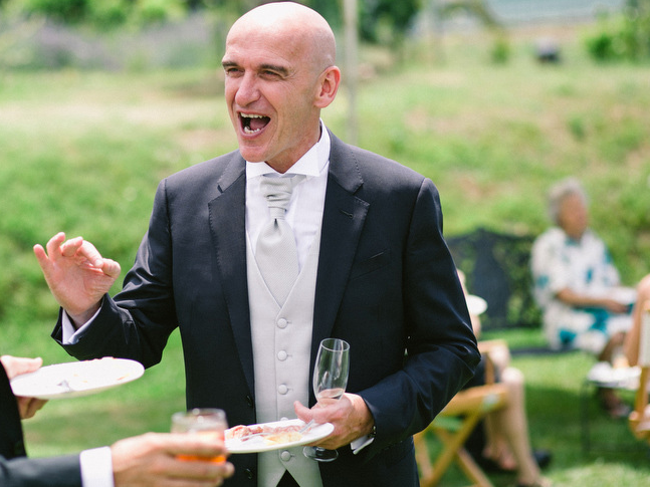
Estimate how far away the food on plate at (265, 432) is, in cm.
224.8
